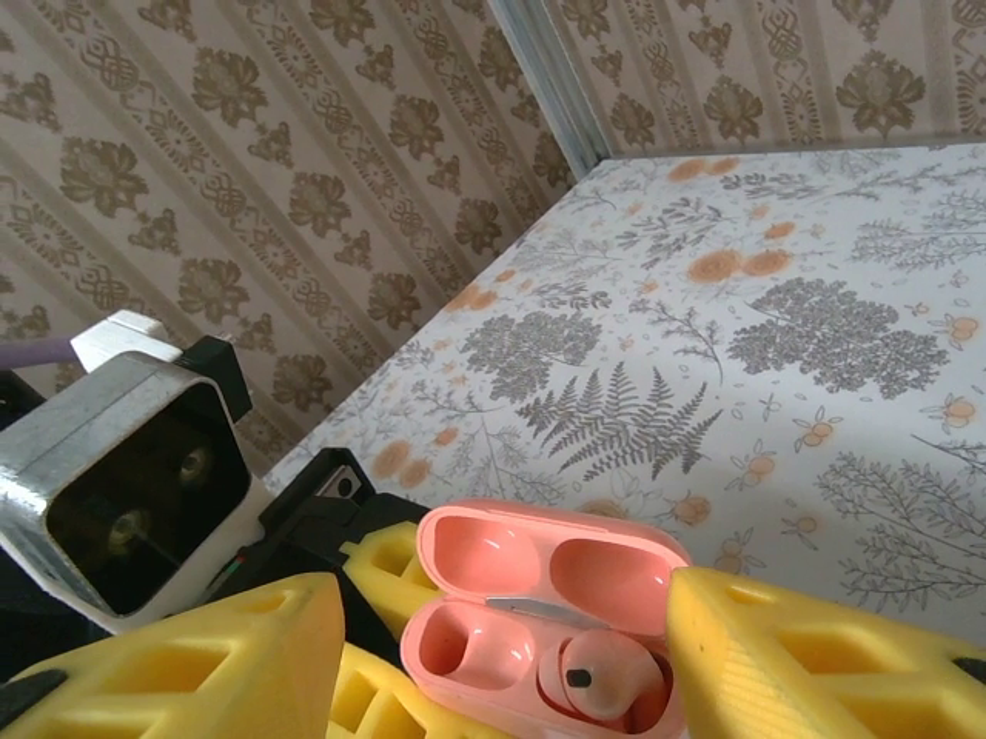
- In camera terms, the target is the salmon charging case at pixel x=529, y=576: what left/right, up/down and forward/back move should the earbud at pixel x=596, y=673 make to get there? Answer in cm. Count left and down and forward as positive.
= [+1.1, -1.2, +1.6]
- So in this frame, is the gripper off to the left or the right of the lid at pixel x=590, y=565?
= left
